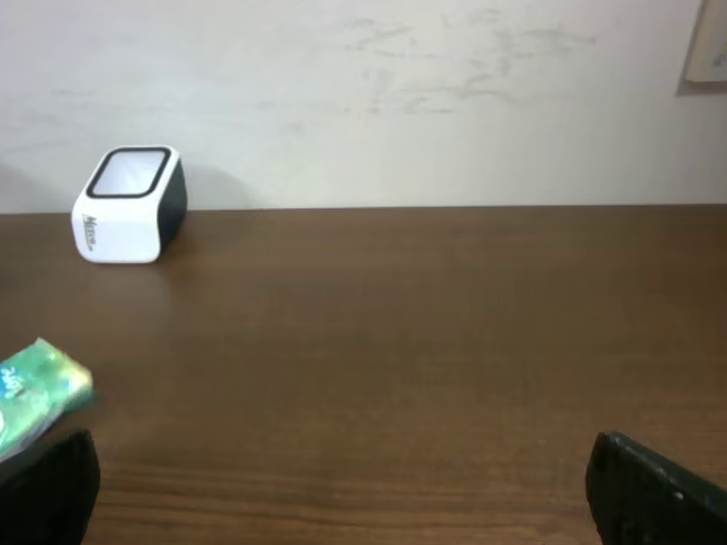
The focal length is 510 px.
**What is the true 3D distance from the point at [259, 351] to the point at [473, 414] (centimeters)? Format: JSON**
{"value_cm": 16.4}

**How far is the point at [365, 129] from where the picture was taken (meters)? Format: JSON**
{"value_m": 0.588}

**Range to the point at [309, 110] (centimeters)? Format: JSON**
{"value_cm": 57.6}

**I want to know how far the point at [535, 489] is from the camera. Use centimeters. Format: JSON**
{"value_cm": 28.2}

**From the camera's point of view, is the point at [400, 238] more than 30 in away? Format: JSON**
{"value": false}

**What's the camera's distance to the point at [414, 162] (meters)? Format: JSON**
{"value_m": 0.608}

